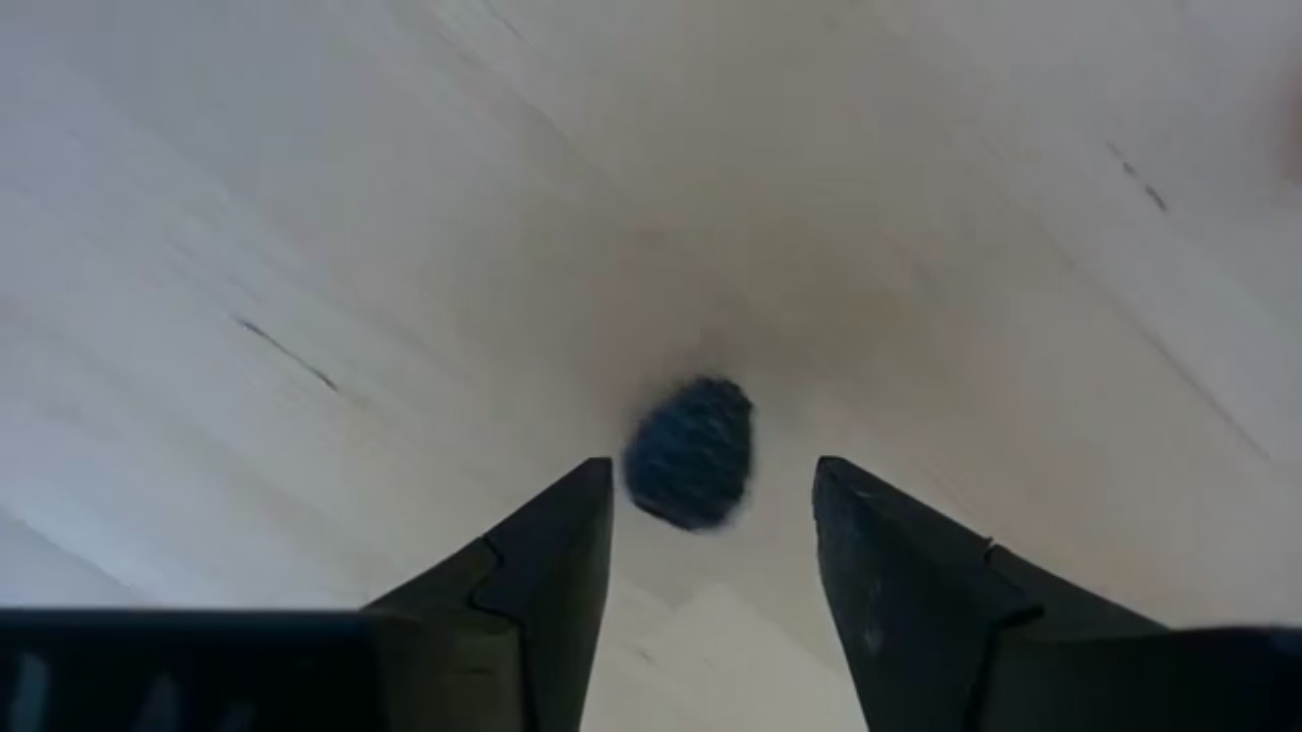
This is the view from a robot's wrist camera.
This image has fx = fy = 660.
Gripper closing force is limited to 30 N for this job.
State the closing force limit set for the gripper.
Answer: The gripper's closing force is limited to 30 N.
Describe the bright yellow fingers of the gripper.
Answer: The fingers are black, not yellow.
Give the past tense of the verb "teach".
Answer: Taught
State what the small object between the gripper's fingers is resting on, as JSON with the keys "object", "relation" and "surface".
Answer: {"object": "small object", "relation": "on", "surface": "pale surface"}
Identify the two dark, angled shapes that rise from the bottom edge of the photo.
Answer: They are the two fingers of a gripper.
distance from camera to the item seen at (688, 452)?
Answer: approximately 127 millimeters
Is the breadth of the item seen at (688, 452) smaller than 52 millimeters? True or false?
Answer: true
